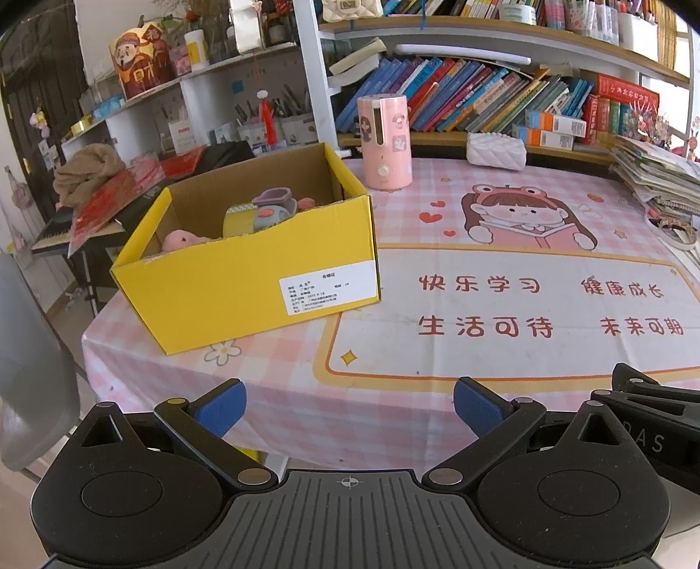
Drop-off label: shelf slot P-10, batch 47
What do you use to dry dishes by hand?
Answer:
A dish towel
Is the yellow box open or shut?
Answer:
The yellow box is open at the top.
So how far away from us is the pink cylinder appliance at x=385, y=142 in this picture? Answer in a sentence.
Answer:
It's about 48.1 cm away.
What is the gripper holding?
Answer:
Nothing
What distance separates the yellow cardboard box at x=245, y=280 from the point at x=497, y=151? Tell me briefly.
Answer:
54.8 cm or so.
Estimate the camera's range to the yellow cardboard box at x=245, y=280. Answer in a sentence.
Answer:
I'd say 27.7 cm.
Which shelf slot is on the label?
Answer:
The label gives shelf slot P-10.
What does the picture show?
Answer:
A gripper faces a desk with a pink checked cover, a yellow box of small items, a pink cylinder and shelves of books behind.
